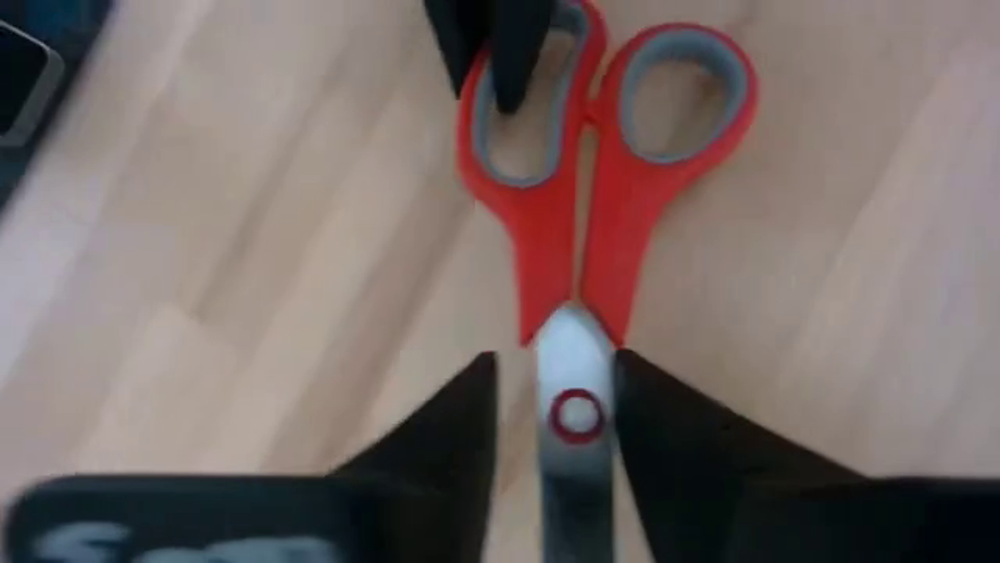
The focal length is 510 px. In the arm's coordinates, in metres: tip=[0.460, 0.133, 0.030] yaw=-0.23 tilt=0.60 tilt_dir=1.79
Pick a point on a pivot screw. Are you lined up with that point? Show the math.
Pivot screw: pixel (575, 413)
Where the gripper would land if it went straight down: (550, 369)
Offset right in the image ≈ 0.008 m
Offset up in the image ≈ -0.007 m
Image right, in the arm's axes = (cos(yaw), sin(yaw)) = (cos(-0.23), sin(-0.23)) = (0.974, -0.228)
Image up, in the arm's axes = (-sin(yaw), cos(yaw)) = (0.228, 0.974)
Move = offset right × image right + offset up × image up = 0.008 × (0.974, -0.228) + (-0.007) × (0.228, 0.974) = (0.006, -0.009) m
New position = tip + move = (0.460, 0.133) + (0.006, -0.009) = (0.466, 0.124) m
Distance to move = √(0.006² + (-0.009)²) = 0.011 m
Lined up (within 0.02 m)? 0.011 < 0.02, so yes
